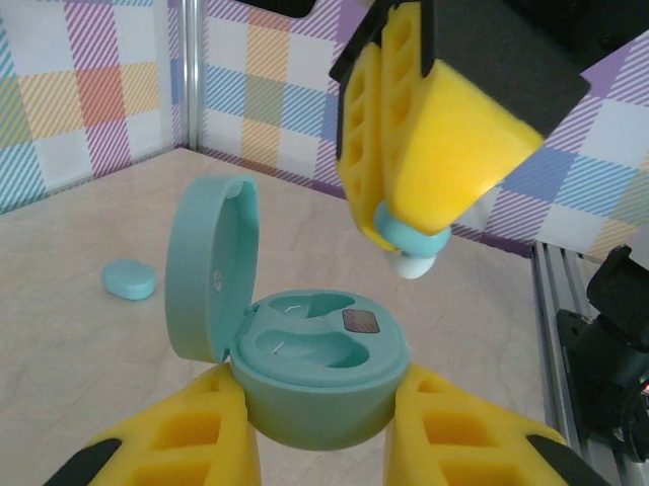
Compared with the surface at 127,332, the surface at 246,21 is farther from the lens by 0.343 m.
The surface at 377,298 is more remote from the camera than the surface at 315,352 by 0.417 m.
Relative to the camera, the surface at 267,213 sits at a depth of 0.653 m.
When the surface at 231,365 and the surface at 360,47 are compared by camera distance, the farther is the surface at 360,47.
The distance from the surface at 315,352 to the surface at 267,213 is 0.575 m.
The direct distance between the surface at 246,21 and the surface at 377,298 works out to 0.580 m.
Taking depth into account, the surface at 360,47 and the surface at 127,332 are 0.364 m apart.
